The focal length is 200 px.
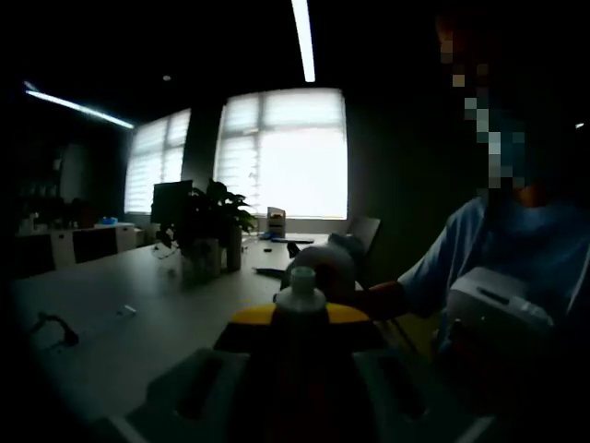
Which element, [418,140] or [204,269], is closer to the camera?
[204,269]

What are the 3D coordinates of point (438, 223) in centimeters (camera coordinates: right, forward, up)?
(188.2, 216.0, -5.8)

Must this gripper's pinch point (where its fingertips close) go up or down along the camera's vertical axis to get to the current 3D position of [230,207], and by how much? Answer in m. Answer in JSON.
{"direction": "up", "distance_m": 0.102}

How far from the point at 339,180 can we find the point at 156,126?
11.588 ft

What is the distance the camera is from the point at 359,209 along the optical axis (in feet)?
7.643

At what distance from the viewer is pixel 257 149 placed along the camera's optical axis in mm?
2493

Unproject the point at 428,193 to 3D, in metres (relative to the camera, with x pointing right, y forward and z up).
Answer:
(1.708, 2.171, 0.351)

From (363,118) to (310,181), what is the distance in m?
1.155

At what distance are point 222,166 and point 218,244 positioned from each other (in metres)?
2.265

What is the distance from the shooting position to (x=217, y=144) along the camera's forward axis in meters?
2.481

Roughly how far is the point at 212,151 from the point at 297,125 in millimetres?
1279

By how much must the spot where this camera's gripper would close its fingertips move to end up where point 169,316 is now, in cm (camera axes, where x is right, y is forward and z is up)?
(-28.6, 18.8, -16.1)

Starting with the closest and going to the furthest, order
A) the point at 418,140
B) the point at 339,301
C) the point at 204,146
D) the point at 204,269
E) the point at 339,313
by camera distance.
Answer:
the point at 339,313 < the point at 339,301 < the point at 204,269 < the point at 418,140 < the point at 204,146

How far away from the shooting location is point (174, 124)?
101.44 inches

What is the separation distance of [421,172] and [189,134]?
138.61 inches

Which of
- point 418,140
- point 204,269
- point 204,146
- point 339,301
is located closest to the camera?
point 339,301

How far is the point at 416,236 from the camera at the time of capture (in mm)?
2223

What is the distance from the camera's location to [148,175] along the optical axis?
267.1 cm

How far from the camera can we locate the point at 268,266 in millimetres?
778

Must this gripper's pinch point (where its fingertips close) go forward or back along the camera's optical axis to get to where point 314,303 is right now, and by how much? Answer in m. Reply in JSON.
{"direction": "back", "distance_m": 0.027}

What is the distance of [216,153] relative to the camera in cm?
248.7

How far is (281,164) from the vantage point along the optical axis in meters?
2.470

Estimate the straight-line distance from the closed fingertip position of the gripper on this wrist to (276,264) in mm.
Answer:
713

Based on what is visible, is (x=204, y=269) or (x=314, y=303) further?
(x=204, y=269)

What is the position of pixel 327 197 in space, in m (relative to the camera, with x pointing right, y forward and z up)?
(0.341, 2.425, 0.273)

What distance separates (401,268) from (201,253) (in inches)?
96.39

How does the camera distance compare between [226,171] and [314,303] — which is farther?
[226,171]
